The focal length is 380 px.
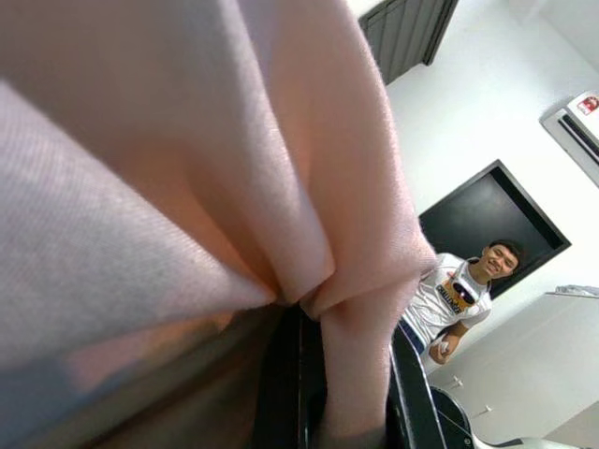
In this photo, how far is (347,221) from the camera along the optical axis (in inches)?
2.69

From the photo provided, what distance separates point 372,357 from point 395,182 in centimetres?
3.1

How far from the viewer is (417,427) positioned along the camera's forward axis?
6.3 centimetres

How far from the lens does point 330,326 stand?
0.228 ft

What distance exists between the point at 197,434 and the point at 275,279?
0.04m

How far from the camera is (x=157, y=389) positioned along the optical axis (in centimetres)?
7.8

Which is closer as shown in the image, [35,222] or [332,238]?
[35,222]

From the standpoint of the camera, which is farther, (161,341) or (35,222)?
(161,341)

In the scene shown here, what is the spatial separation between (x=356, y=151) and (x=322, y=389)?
0.143ft

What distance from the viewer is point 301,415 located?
0.06 meters

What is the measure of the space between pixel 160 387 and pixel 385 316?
0.158 feet

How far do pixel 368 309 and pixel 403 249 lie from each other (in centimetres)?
1.2

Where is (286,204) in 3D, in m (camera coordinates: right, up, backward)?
(-0.002, 0.003, -0.065)

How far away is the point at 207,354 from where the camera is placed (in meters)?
0.08

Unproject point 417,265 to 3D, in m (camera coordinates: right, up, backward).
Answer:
(0.022, -0.008, -0.071)

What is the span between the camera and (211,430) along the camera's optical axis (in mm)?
86

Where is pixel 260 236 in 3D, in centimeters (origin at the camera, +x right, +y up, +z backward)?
(-0.7, -0.2, -6.9)

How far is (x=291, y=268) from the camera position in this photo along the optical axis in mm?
71

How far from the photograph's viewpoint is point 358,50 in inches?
2.54

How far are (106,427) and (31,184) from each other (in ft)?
0.18
